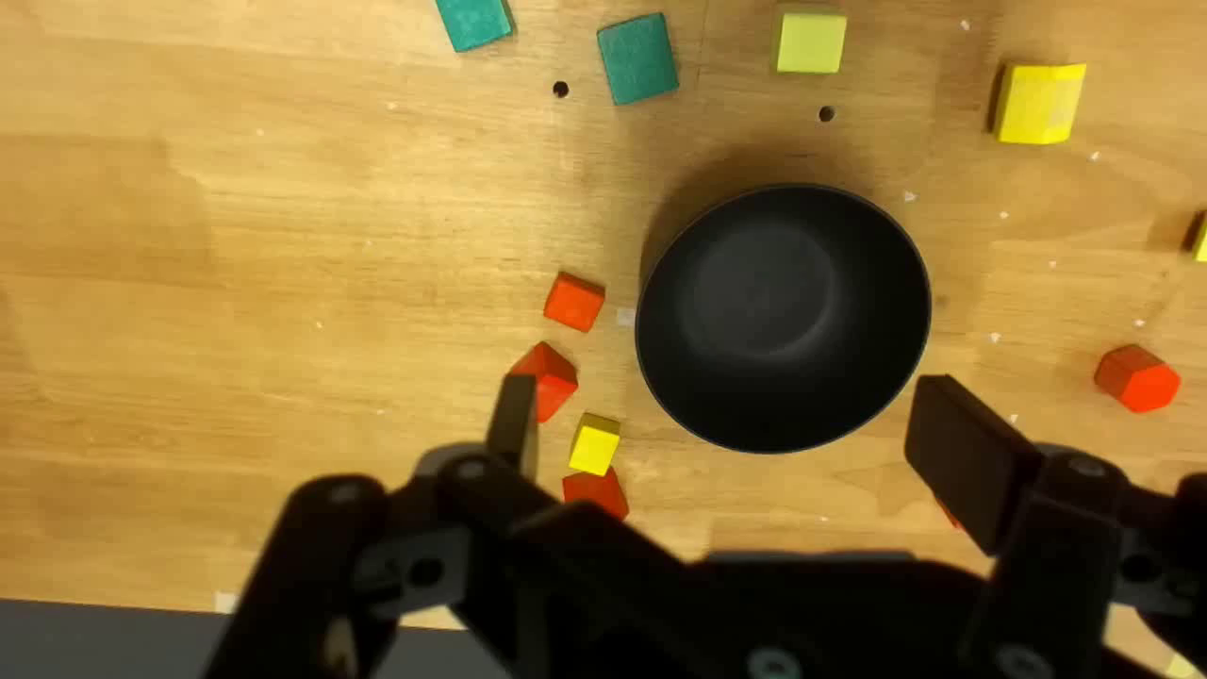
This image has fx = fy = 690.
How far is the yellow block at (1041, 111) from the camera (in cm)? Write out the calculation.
Physical size ≈ 4.1 cm
Edge pixels: (1041, 66), (1041, 143)
Size in the image = 143 - 66 = 77 px
Distance from the camera = focal length × physical size / size in the image = 690 × 4.1 / 77 = 36.7 cm
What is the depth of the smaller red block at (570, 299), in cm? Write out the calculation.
Physical size ≈ 3.3 cm
Edge pixels: (550, 292), (598, 311)
Size in the image = √((598 - 550)² + (311 - 292)²) = 52 px
Distance from the camera = focal length × physical size / size in the image = 690 × 3.3 / 52 = 43.8 cm
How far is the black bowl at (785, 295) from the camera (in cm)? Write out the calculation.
Physical size ≈ 16.5 cm
Edge pixels: (783, 186), (783, 452)
Size in the image = 452 - 186 = 266 px
Distance from the camera = focal length × physical size / size in the image = 690 × 16.5 / 266 = 42.8 cm
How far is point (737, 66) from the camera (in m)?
0.41
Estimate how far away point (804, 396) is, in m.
0.46
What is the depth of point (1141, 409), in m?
0.46
